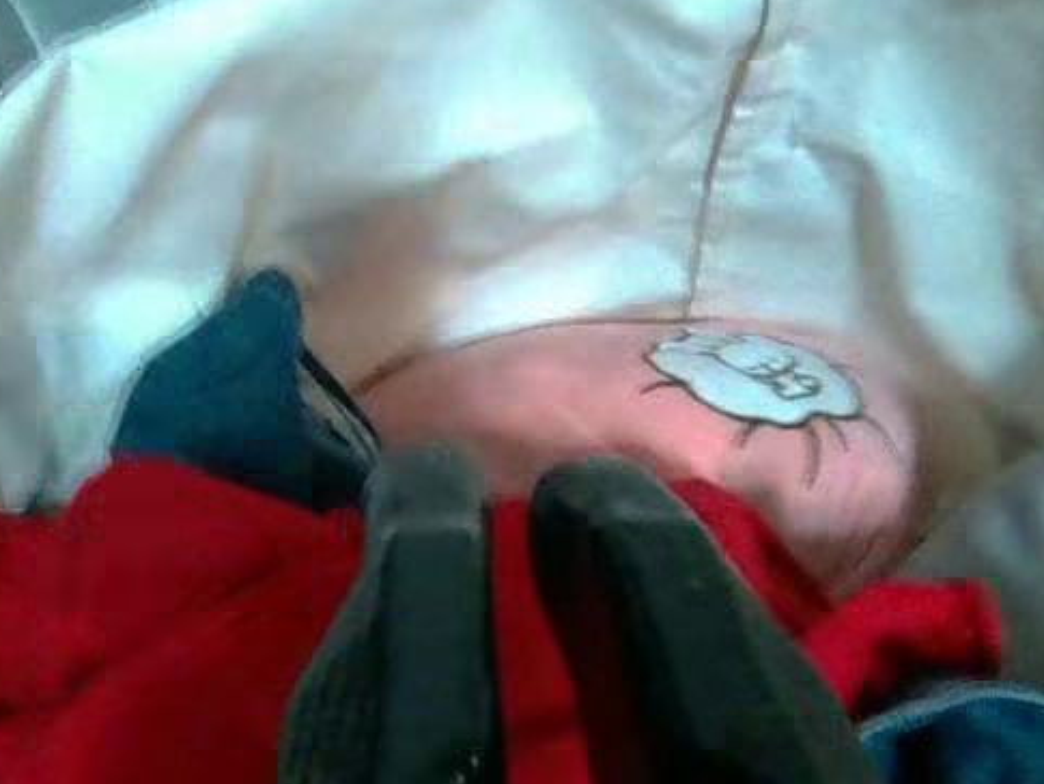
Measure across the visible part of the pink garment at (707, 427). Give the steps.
Physical size ≈ 17.7 cm
Endpoints: (448, 349), (920, 492)
Size in the image = √((920 − 448)² + (492 − 349)²) = 493 px
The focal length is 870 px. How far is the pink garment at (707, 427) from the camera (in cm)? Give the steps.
Distance = focal length × physical size ÷ size in the image = 870 × 17.7 ÷ 493 = 31.2 cm
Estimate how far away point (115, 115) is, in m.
0.207
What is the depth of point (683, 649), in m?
0.062
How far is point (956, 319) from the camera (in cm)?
27.7
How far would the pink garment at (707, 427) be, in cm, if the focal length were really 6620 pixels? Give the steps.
Distance = focal length × physical size ÷ size in the image = 6620 × 17.7 ÷ 493 = 237.7 cm
